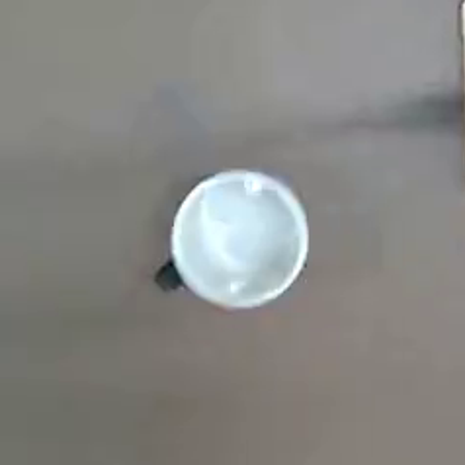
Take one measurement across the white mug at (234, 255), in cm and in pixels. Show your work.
Real span ≈ 10.2 cm
Edges: (217, 306), (262, 172)
Span in the image = sqrt((262 - 217)^2 + (306 - 172)^2) = 141 px
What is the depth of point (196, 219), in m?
0.586
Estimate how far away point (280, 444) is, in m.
0.665
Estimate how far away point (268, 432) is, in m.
0.662
